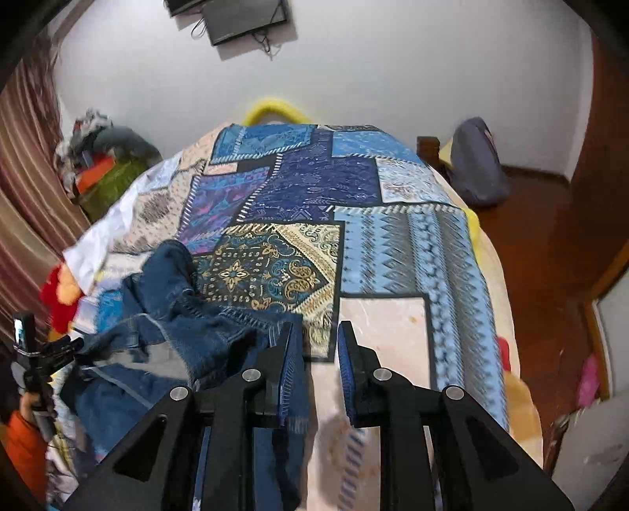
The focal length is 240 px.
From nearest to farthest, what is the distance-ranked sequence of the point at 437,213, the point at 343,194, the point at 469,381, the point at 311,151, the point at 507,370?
1. the point at 469,381
2. the point at 507,370
3. the point at 437,213
4. the point at 343,194
5. the point at 311,151

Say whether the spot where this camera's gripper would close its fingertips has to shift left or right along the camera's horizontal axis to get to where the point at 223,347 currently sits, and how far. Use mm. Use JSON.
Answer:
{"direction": "left", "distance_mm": 89}

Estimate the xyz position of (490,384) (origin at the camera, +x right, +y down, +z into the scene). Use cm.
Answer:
(16.4, 11.3, 16.4)

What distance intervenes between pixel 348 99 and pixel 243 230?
1.13 m

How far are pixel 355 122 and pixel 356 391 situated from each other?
4.515 ft

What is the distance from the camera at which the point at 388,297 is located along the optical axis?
24.6 centimetres

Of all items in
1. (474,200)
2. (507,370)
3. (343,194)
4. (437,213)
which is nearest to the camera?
(507,370)

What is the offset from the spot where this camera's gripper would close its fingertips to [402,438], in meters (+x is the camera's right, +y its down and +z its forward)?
(0.020, 0.007, -0.083)

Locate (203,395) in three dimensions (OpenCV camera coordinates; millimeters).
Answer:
(-39, 45, 68)

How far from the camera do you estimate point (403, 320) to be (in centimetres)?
22.7

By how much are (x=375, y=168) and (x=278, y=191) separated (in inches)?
6.69

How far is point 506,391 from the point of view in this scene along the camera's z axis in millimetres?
159

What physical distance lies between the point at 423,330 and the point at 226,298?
0.713 ft

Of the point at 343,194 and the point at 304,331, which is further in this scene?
the point at 343,194

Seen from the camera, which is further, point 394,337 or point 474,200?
point 474,200

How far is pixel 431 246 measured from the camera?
26.9 cm

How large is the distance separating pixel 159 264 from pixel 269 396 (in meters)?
0.26

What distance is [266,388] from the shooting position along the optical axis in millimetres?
73

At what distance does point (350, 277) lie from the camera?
268mm

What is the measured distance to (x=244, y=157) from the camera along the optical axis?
1.705 ft

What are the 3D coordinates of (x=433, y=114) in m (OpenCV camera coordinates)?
(0.643, -0.831, 1.034)

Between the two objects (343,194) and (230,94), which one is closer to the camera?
(343,194)

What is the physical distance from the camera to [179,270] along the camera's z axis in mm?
250

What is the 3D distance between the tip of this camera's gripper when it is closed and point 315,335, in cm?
10.6

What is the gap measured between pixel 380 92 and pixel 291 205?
109.5cm

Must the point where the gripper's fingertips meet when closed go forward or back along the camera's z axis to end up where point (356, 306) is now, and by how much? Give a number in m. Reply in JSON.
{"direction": "forward", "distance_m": 0.117}

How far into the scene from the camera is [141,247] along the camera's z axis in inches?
17.98
